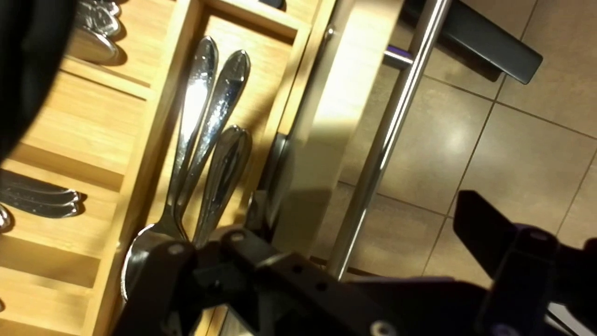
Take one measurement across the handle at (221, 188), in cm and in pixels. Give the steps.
Real size ≈ 1.8 cm
Opposite edges: (205, 182), (232, 192)
Size in pixels = √((232 − 205)² + (192 − 182)²) = 29 px
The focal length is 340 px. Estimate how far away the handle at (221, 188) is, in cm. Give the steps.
Distance from the camera = focal length × real size ÷ size in pixels = 340 × 1.8 ÷ 29 = 21.1 cm
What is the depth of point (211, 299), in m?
0.114
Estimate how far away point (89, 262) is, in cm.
21.5
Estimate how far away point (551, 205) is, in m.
1.004
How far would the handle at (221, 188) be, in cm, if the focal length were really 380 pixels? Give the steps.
Distance from the camera = focal length × real size ÷ size in pixels = 380 × 1.8 ÷ 29 = 23.6 cm
